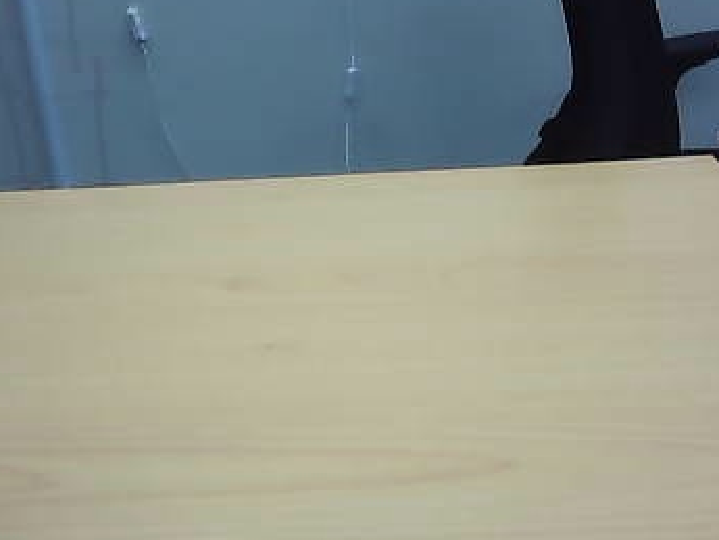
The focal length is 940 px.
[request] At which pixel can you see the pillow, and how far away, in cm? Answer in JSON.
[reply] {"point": null, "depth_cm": null}
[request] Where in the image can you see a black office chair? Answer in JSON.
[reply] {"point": [640, 5]}
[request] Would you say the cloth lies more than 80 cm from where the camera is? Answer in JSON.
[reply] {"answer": null}
